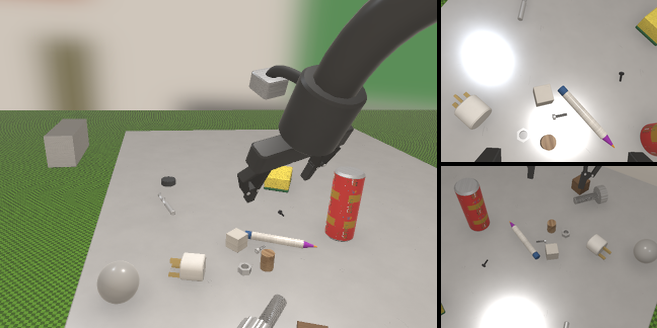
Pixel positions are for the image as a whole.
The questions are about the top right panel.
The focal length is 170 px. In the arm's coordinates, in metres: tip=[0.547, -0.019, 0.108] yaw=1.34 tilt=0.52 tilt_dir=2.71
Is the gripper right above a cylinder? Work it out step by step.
Cylinder: at (548, 142)
Going straight down, the gripper lands at: (547, 150)
Gap right in the picture: about 0.002 m
Gap up in the picture: about 0.010 m
Picture right, in the arm's axes = (cos(yaw), sin(yaw)) = (cos(1.34), sin(1.34)) = (0.229, 0.973)
Picture up, in the arm's axes = (-sin(yaw), cos(yaw)) = (-0.973, 0.229)
Move = gap right * picture right + gap up * picture up = 0.002 * (0.229, 0.973) + 0.010 * (-0.973, 0.229) = (-0.009, 0.004) m
New position = tip + move = (0.547, -0.019) + (-0.009, 0.004) = (0.538, -0.015) m
Length of the move = sqrt((-0.009)^2 + 0.004^2) = 0.010 m
Lined up (within 0.02 m)? 0.010 < 0.02, so yes
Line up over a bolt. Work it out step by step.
Bolt: at (559, 116)
Going straight down, the gripper lands at: (547, 150)
Gap right in the picture: about 0.021 m
Gap up in the picture: about 0.051 m
Picture right, in the arm's axes = (cos(yaw), sin(yaw)) = (cos(1.34), sin(1.34)) = (0.229, 0.973)
Picture up, in the arm's axes = (-sin(yaw), cos(yaw)) = (-0.973, 0.229)
Move = gap right * picture right + gap up * picture up = 0.021 * (0.229, 0.973) + 0.051 * (-0.973, 0.229) = (-0.045, 0.032) m
New position = tip + move = (0.547, -0.019) + (-0.045, 0.032) = (0.502, 0.013) m
Length of the move = sqrt((-0.045)^2 + 0.032^2) = 0.055 m
Lined up before moving (within 0.02 m)? 0.055 >= 0.02, so no
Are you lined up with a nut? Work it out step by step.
Nut: at (520, 132)
Going straight down, the gripper lands at: (547, 150)
Gap right in the picture: about -0.040 m
Gap up in the picture: about 0.023 m
Picture right, in the arm's axes = (cos(yaw), sin(yaw)) = (cos(1.34), sin(1.34)) = (0.229, 0.973)
Picture up, in the arm's axes = (-sin(yaw), cos(yaw)) = (-0.973, 0.229)
Move = gap right * picture right + gap up * picture up = -0.040 * (0.229, 0.973) + 0.023 * (-0.973, 0.229) = (-0.032, -0.034) m
New position = tip + move = (0.547, -0.019) + (-0.032, -0.034) = (0.515, -0.053) m
Length of the move = sqrt((-0.032)^2 + (-0.034)^2) = 0.047 m
Lined up (within 0.02 m)? 0.047 >= 0.02, so no
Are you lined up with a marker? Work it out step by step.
Marker: at (585, 115)
Going straight down, the gripper lands at: (547, 150)
Gap right in the picture: about 0.063 m
Gap up in the picture: about 0.054 m
Picture right, in the arm's axes = (cos(yaw), sin(yaw)) = (cos(1.34), sin(1.34)) = (0.229, 0.973)
Picture up, in the arm's axes = (-sin(yaw), cos(yaw)) = (-0.973, 0.229)
Move = gap right * picture right + gap up * picture up = 0.063 * (0.229, 0.973) + 0.054 * (-0.973, 0.229) = (-0.038, 0.074) m
New position = tip + move = (0.547, -0.019) + (-0.038, 0.074) = (0.509, 0.055) m
Length of the move = sqrt((-0.038)^2 + 0.074^2) = 0.083 m
Lined up (within 0.02 m)? 0.083 >= 0.02, so no
